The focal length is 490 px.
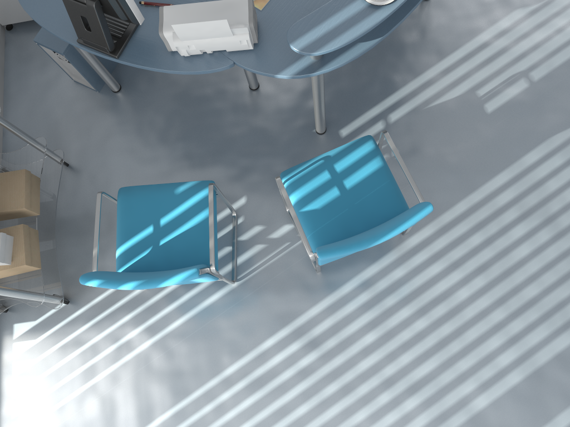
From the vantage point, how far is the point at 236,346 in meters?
2.53

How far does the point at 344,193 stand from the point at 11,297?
5.54 feet

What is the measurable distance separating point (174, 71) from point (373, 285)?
1.42 metres

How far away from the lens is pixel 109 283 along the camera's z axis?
1.96 m

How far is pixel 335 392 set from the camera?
2.43 metres

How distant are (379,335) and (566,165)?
1341 millimetres

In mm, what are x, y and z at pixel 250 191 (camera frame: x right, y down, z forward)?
(-190, -122, 2741)

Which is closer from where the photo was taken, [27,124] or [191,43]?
[191,43]

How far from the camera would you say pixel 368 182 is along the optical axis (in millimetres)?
2272

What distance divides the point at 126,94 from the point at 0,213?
101 centimetres

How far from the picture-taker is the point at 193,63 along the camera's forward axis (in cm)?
211

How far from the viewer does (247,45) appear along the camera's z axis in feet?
6.65

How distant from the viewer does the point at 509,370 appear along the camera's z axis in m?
2.38

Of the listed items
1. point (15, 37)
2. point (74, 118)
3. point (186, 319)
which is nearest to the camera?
point (186, 319)

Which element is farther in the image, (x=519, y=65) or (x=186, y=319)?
(x=519, y=65)

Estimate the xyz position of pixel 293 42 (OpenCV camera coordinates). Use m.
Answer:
(0.03, -0.67, 1.93)

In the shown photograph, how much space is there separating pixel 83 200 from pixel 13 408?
1148mm

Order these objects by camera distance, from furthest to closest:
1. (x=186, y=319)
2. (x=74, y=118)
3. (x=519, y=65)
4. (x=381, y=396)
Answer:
(x=74, y=118) → (x=519, y=65) → (x=186, y=319) → (x=381, y=396)

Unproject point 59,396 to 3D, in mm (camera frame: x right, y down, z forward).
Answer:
(-1168, 947, 2555)

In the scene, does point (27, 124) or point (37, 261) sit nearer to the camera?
point (37, 261)

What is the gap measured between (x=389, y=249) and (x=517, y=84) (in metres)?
1.19

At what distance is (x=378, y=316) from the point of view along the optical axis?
8.22ft

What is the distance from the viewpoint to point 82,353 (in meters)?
2.60
